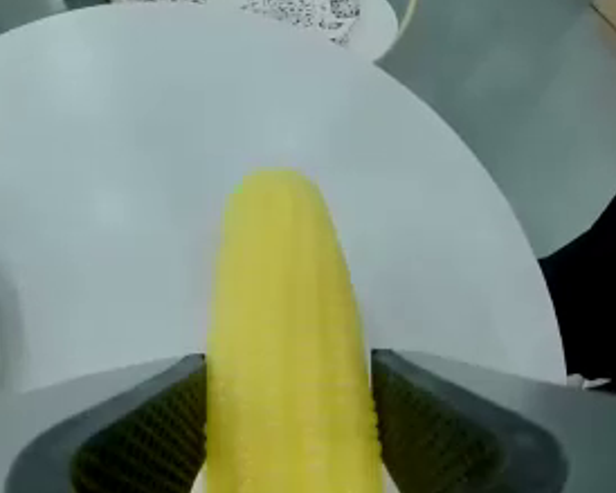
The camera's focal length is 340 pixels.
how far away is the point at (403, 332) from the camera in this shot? 0.154 meters.
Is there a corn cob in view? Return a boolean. True
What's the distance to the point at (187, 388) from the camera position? 0.103 meters.
